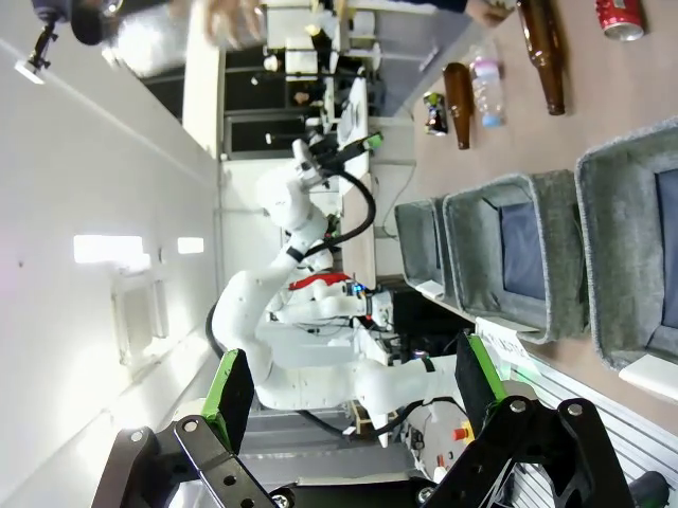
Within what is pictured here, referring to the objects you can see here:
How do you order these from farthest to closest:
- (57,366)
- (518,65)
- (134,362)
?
(134,362), (57,366), (518,65)

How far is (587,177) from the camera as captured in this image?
30.1 cm

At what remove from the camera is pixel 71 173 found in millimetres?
2076

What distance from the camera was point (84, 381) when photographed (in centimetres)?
192.6

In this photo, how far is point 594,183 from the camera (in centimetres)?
30.3

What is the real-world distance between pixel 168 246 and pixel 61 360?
1805 millimetres

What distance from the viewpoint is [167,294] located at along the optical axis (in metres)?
3.283

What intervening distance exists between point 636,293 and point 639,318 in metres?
0.026

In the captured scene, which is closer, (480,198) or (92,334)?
(480,198)

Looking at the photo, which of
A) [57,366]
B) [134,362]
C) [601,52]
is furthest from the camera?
[134,362]

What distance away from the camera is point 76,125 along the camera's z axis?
2129 mm

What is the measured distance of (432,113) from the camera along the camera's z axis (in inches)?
31.03

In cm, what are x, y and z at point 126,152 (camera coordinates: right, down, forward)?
(-169.7, -93.1, 279.7)

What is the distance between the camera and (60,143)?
1.969 m

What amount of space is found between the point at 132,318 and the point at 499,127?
2805 millimetres

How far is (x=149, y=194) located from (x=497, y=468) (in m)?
3.579

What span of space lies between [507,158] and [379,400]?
0.558 m

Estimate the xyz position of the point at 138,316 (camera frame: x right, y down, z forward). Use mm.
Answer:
(-1502, 400, 2729)

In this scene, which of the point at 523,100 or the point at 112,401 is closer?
the point at 523,100

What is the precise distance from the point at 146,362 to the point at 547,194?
3.026 meters

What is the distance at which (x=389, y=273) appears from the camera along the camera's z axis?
5.993ft

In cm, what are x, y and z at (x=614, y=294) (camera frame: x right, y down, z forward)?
(28.7, 3.0, 31.8)

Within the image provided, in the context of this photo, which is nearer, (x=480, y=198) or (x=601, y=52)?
(x=601, y=52)
